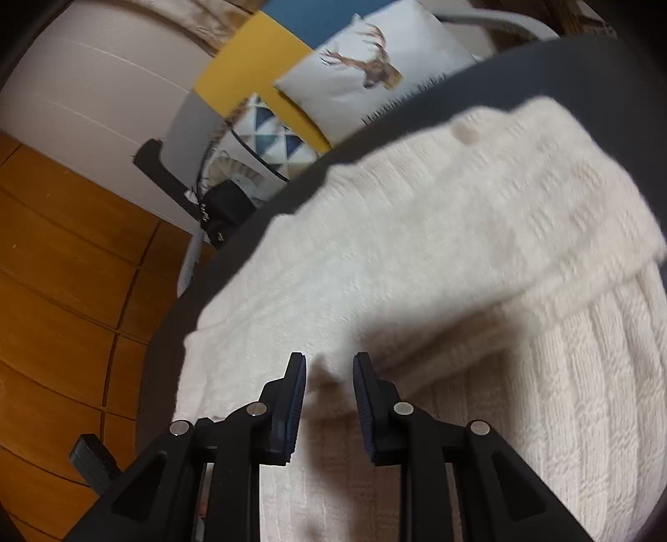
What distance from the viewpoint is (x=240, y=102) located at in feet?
2.112

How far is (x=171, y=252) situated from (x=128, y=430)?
1.044 m

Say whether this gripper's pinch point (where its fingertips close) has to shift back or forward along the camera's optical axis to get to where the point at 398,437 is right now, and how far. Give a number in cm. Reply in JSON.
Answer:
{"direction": "back", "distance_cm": 6.1}

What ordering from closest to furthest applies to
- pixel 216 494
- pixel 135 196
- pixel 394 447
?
pixel 216 494 → pixel 394 447 → pixel 135 196

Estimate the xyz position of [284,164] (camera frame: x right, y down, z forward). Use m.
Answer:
(-0.139, -0.408, 0.729)

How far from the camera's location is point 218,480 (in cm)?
4.7

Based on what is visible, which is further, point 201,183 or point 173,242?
point 173,242

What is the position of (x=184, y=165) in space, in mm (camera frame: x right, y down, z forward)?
(-611, -544, 869)

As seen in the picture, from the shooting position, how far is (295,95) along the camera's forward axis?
1.968 ft

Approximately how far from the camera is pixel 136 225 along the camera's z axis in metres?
1.193

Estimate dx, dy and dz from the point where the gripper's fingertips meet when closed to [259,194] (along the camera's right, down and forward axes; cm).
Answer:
(-23.9, -37.8, 68.5)

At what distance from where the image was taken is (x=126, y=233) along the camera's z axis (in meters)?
1.126

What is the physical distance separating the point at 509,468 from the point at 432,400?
64 millimetres

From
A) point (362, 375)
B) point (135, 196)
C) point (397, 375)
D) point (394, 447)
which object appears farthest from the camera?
point (135, 196)

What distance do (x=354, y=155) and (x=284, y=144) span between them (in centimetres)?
54.2

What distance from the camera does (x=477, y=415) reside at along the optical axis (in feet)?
0.302

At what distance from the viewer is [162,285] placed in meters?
1.236

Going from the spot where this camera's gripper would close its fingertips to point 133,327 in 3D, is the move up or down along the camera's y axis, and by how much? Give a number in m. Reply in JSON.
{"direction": "down", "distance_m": 0.128}

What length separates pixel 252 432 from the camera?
6.8 centimetres

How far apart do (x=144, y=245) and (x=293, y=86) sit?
121.0 cm

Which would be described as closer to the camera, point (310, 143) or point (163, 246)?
point (310, 143)

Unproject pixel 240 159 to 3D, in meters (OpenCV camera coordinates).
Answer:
(-0.286, -0.435, 0.717)

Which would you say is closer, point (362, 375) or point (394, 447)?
point (394, 447)

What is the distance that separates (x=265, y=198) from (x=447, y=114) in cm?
73.0

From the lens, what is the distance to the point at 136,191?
1.146 metres

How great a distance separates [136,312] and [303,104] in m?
1.204

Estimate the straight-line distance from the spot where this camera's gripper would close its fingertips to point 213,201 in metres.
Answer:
0.766
